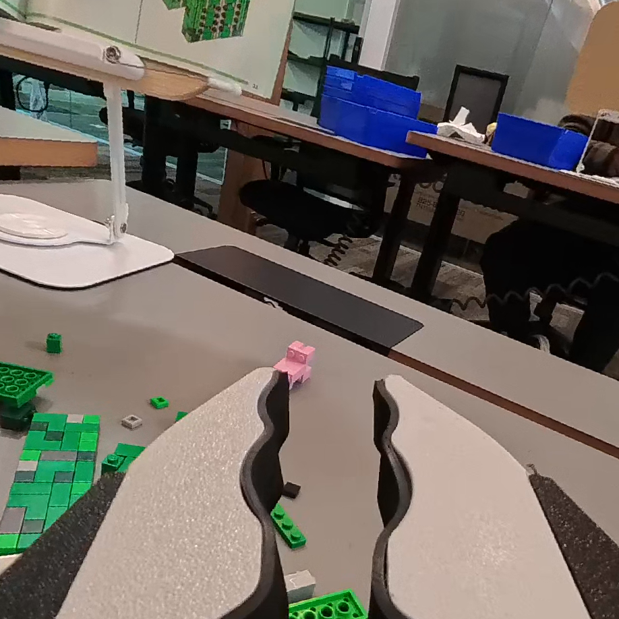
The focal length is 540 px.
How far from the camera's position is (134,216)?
2.298 ft

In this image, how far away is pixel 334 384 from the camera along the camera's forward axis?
40.0 centimetres

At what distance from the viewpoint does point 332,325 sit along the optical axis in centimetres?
51.3

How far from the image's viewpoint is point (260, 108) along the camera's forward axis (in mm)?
2199

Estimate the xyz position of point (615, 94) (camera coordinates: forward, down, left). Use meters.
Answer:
(1.460, -0.505, -0.762)

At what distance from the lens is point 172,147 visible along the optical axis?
2529 mm

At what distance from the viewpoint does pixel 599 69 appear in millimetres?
1465

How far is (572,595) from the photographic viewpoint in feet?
0.21

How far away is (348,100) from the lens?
205.4 centimetres

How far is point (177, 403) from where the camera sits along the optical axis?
0.33m

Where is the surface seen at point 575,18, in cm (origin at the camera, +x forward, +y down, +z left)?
(349.1, -160.1, -154.3)
